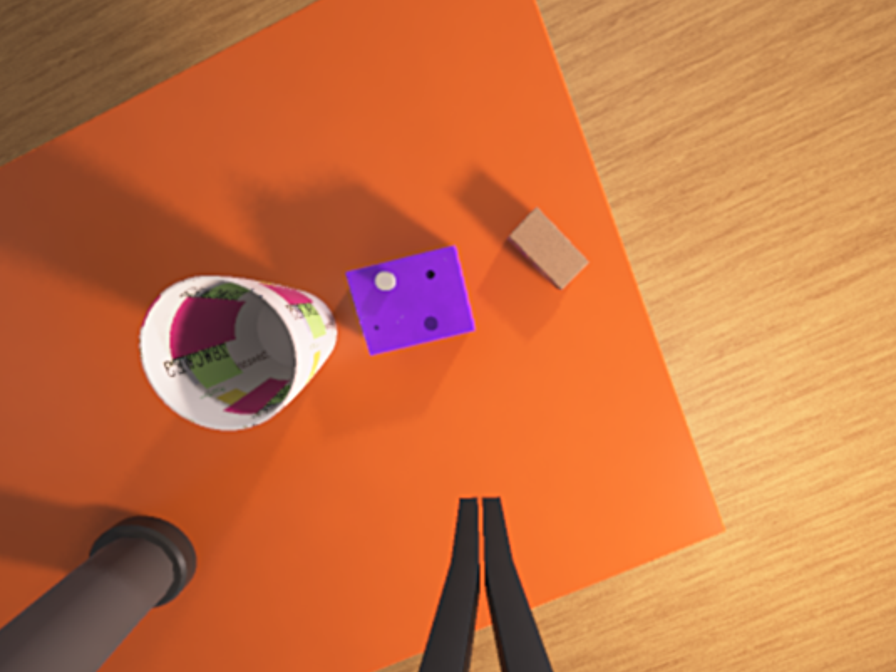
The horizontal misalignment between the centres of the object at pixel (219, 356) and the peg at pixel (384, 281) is 4 inches.
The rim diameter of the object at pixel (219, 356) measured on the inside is 4 inches.
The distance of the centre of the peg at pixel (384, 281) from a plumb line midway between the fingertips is 4 inches.
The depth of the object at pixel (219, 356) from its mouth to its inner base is 5 inches.
